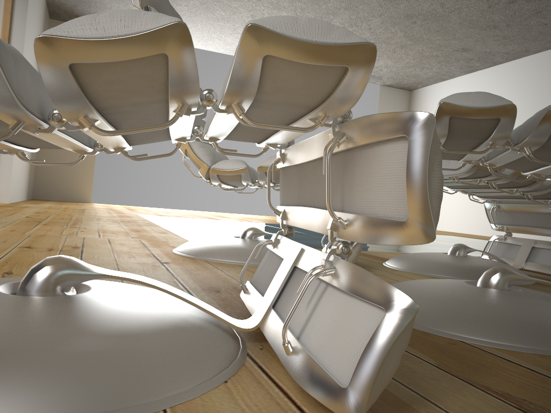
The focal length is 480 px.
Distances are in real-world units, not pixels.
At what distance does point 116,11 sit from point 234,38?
6.54 m

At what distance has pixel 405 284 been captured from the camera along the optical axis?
1.07 metres

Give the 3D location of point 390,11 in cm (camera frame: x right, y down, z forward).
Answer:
(129, -201, 531)

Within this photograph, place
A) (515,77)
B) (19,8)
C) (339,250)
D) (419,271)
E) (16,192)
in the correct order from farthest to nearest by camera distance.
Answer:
(515,77), (16,192), (19,8), (419,271), (339,250)

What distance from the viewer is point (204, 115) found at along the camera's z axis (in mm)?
2068

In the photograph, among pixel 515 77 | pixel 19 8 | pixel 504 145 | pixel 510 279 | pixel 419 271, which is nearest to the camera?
pixel 504 145

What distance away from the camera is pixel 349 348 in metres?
0.45

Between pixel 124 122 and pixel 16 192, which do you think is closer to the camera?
pixel 124 122

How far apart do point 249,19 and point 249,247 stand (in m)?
4.86

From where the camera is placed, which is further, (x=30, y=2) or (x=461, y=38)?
(x=461, y=38)

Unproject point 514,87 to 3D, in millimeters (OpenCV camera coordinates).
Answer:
(3263, -1427, 6521)

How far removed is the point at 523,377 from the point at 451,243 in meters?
3.51

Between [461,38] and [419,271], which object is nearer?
[419,271]

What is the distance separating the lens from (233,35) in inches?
257

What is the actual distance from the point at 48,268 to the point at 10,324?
121 millimetres

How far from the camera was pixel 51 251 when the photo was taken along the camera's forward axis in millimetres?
1457

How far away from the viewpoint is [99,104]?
464mm

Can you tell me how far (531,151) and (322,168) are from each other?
46 cm

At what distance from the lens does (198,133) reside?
803 mm

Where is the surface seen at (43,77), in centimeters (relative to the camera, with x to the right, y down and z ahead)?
(-19, -10, 39)

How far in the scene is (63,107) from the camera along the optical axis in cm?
44

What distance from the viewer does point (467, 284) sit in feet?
3.33

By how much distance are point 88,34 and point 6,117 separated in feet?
0.43
